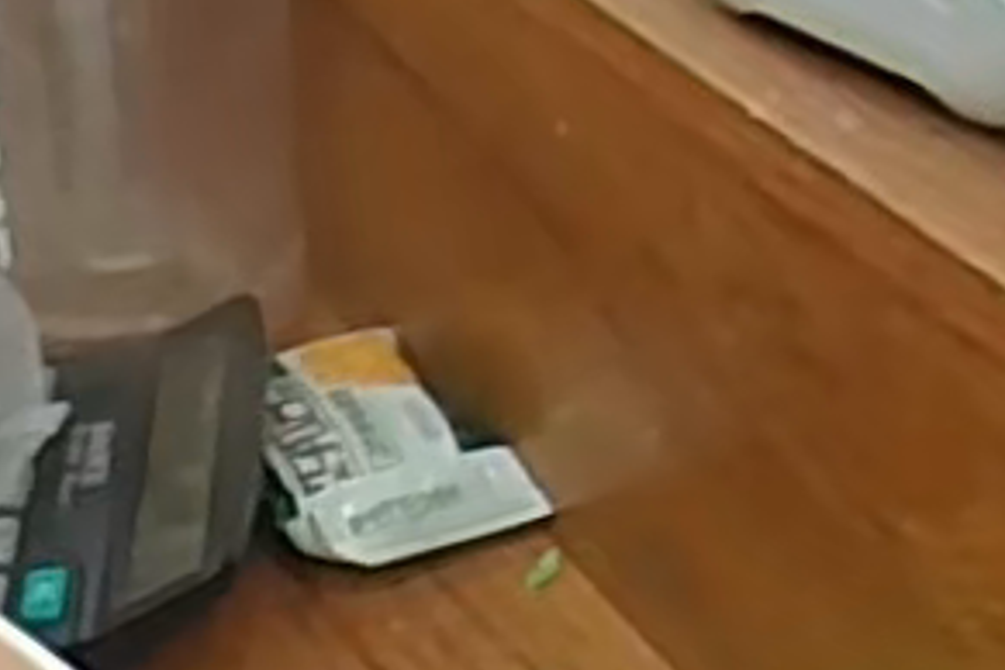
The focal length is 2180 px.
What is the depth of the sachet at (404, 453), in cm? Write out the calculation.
Opposite edges: (273, 507), (553, 507)
True span ≈ 7.1 cm
Apparent span = 553 − 273 = 280 px
Depth = focal length × true span / apparent span = 2180 × 7.1 / 280 = 55.3 cm
